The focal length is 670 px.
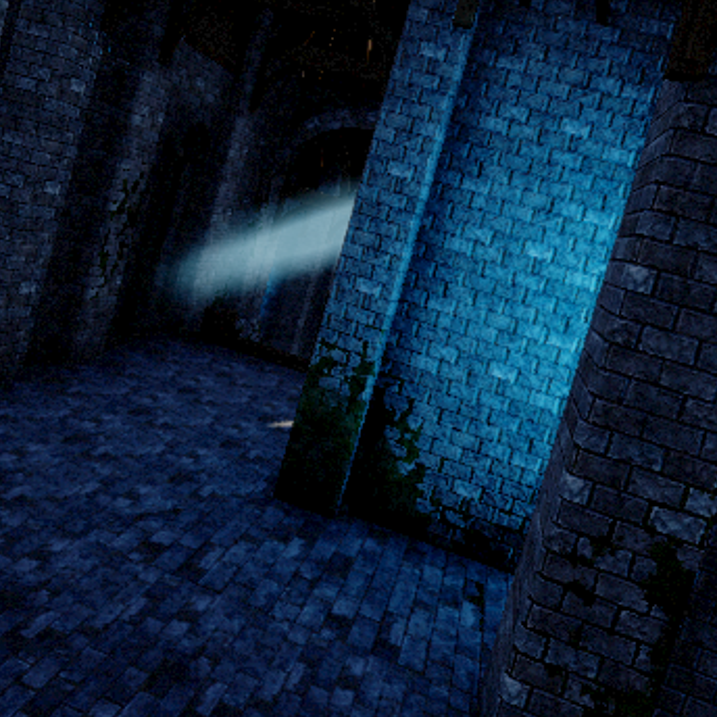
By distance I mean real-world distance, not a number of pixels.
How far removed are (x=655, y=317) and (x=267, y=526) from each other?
17.4 feet

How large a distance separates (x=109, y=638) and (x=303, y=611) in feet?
5.90

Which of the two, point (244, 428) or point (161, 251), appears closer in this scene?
point (244, 428)

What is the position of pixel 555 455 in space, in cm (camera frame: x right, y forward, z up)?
(162, 557, -75)

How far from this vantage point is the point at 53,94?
8.73 metres

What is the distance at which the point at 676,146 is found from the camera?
4.30m

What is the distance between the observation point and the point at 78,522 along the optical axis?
23.7 ft

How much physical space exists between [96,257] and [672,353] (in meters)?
9.36

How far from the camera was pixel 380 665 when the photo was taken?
6.38 metres

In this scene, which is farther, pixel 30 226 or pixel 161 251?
pixel 161 251

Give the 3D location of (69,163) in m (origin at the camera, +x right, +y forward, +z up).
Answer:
(-4.20, 9.57, 2.88)

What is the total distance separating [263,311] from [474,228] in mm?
17378

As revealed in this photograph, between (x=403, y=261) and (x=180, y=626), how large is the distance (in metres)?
4.43

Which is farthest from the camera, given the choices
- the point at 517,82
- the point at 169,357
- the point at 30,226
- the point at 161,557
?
the point at 169,357

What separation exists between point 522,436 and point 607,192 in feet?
10.3

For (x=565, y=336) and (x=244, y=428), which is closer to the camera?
(x=565, y=336)

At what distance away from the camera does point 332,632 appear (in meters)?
6.69

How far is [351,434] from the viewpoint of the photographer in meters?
8.54

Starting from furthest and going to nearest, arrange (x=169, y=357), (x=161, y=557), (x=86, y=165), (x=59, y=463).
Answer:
(x=169, y=357)
(x=86, y=165)
(x=59, y=463)
(x=161, y=557)

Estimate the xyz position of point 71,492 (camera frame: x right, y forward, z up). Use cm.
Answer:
(-311, 772, -139)

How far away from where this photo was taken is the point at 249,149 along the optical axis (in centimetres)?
1586

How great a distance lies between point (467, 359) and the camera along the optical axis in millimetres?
8364

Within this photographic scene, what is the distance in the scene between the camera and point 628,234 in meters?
4.89
